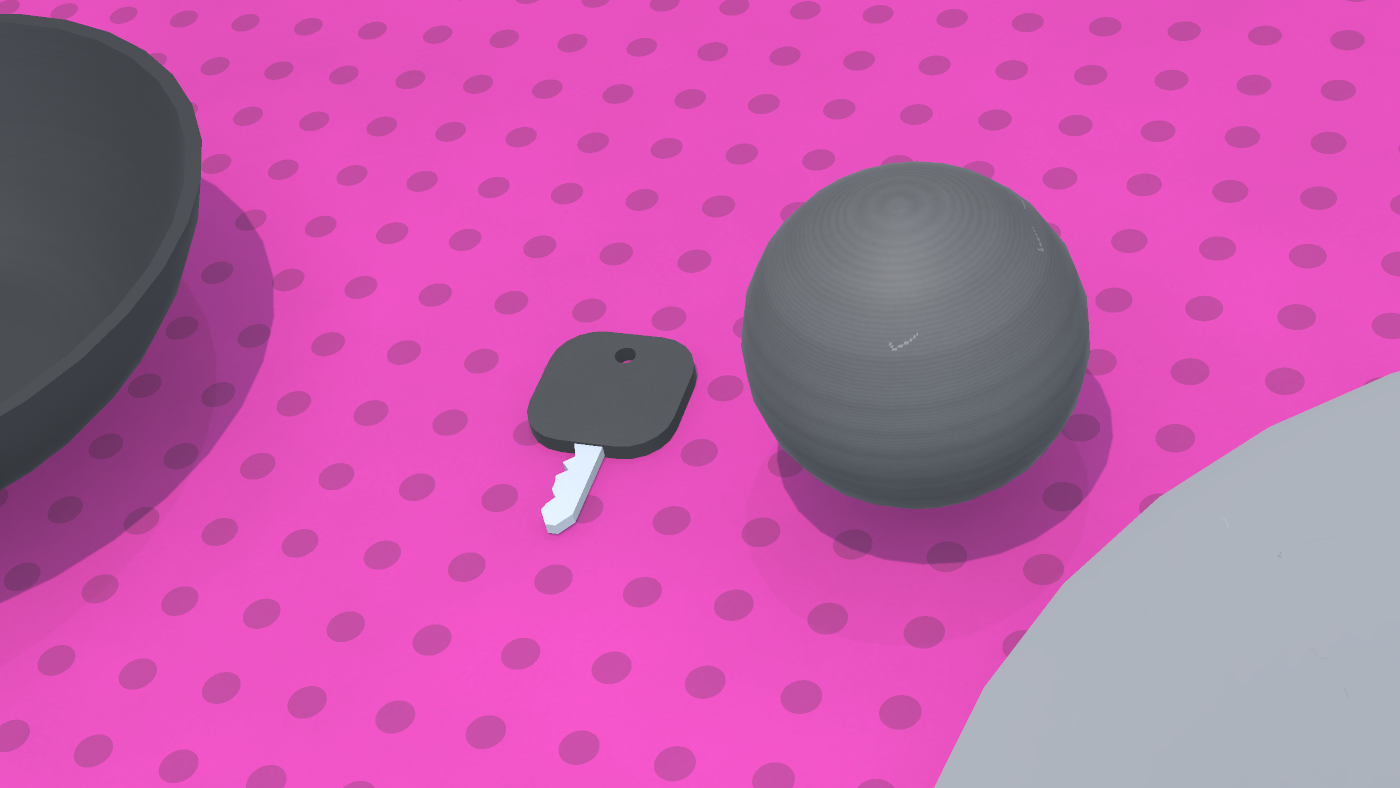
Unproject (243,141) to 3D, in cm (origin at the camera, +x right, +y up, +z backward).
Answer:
(-9.8, 5.4, -48.8)

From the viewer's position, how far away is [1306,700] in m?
0.33

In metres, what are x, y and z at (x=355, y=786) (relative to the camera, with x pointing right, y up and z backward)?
(-0.055, -0.062, -0.362)

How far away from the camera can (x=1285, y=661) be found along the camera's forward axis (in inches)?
13.23

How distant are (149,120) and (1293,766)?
0.25 m

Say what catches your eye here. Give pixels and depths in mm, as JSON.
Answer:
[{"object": "ball", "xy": [915, 335], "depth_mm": 345}]

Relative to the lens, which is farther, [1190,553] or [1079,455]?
[1079,455]

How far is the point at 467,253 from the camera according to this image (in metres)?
0.45

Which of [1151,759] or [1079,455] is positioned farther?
[1079,455]

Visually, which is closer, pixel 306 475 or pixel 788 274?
pixel 788 274

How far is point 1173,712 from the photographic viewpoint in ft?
1.08

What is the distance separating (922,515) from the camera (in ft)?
1.26

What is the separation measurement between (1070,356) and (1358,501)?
4.9cm

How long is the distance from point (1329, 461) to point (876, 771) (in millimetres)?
85

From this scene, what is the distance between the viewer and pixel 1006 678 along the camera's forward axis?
1.081 ft

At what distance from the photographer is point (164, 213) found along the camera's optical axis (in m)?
0.44

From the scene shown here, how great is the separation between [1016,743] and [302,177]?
0.724 feet

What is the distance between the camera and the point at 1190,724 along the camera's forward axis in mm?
329
